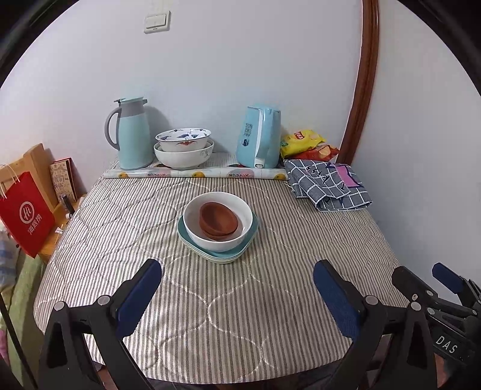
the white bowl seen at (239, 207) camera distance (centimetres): 36
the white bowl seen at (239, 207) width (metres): 0.12
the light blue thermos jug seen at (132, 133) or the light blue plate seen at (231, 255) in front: light blue plate
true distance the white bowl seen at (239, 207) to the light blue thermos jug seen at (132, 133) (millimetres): 421
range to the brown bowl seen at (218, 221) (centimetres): 34
